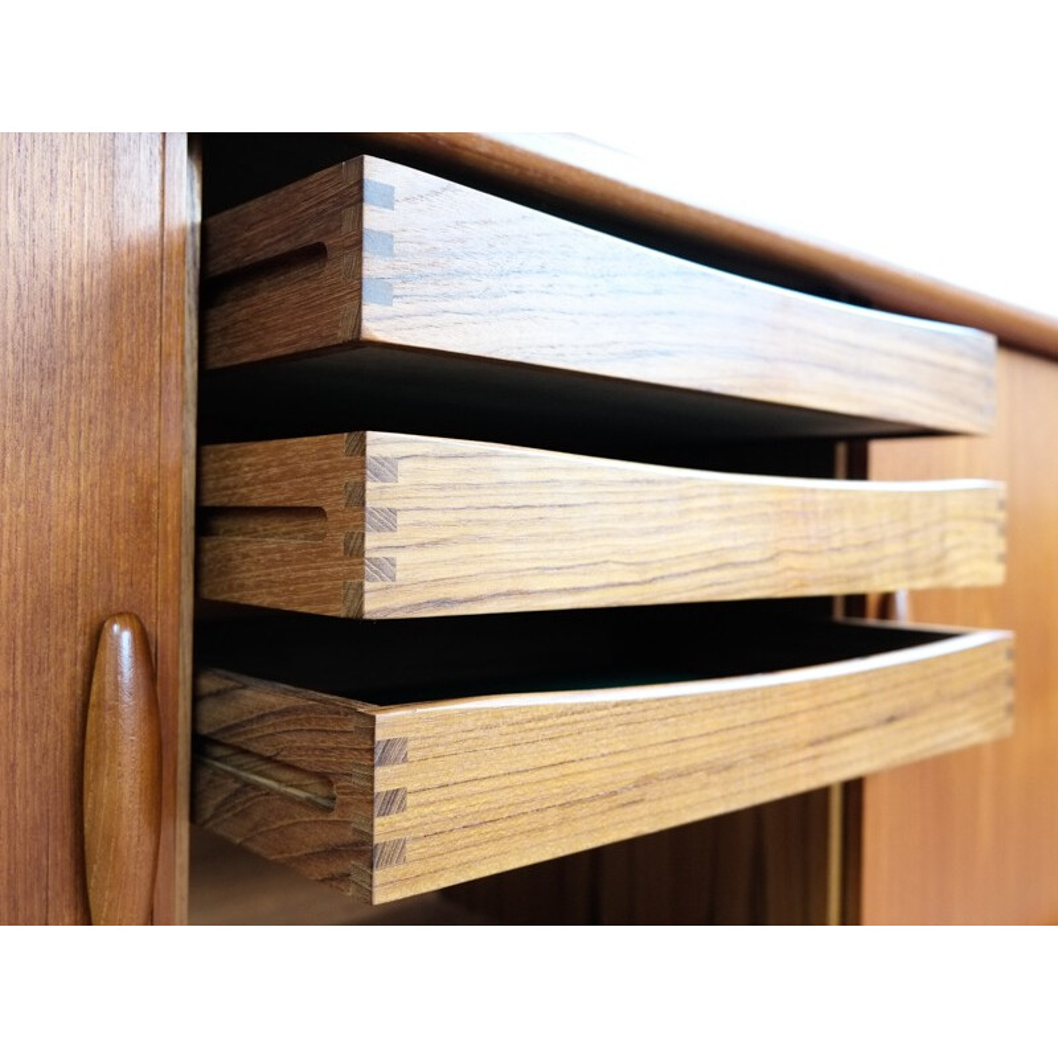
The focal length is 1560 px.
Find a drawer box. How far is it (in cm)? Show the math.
Pixel: (570, 746)
Opposite edges: (200, 792), (1007, 687)
Apparent span = √((1007 - 200)² + (792 - 687)²) = 814 px
True span ≈ 38.3 cm
Depth = focal length × true span / apparent span = 1560 × 38.3 / 814 = 73.4 cm
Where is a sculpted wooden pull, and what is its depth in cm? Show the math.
Pixel: (123, 775)
Opposite edges: (121, 923), (123, 614)
Apparent span = √((123 - 121)² + (923 - 614)²) = 309 px
True span ≈ 13.5 cm
Depth = focal length × true span / apparent span = 1560 × 13.5 / 309 = 68.2 cm
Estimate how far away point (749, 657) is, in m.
1.09
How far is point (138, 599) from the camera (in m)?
0.69
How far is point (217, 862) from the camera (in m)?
1.08
